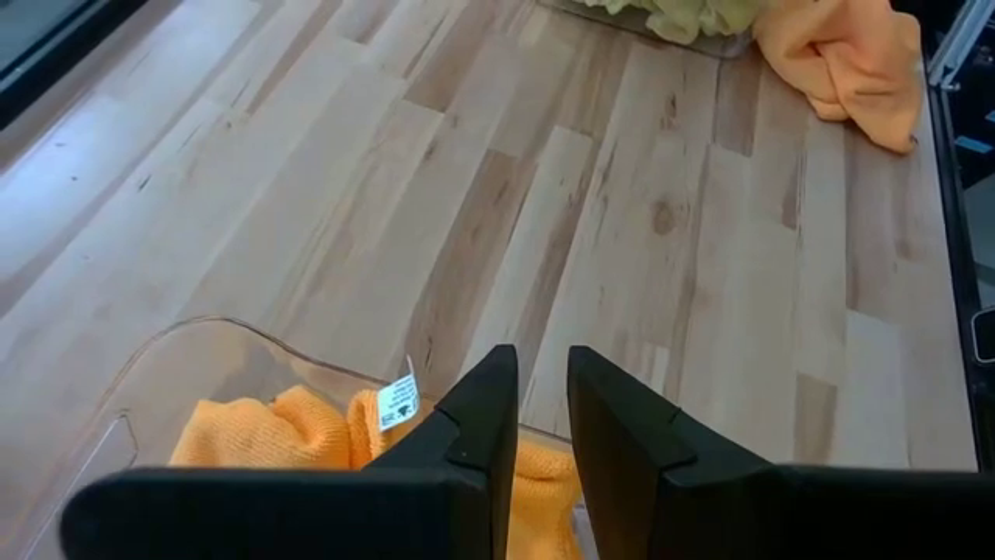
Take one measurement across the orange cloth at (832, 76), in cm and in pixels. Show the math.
Actual span ≈ 12.3 cm
Edges: (781, 76), (918, 76)
Span in the image = 918 - 781 = 137 px
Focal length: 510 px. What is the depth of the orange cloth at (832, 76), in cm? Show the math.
Depth = focal length × actual span / span in the image = 510 × 12.3 / 137 = 45.8 cm
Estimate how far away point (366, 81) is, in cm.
42.3
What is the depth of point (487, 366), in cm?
9.2
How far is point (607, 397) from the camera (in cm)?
7.8
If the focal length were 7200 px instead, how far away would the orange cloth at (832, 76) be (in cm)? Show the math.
Depth = focal length × actual span / span in the image = 7200 × 12.3 / 137 = 646.4 cm
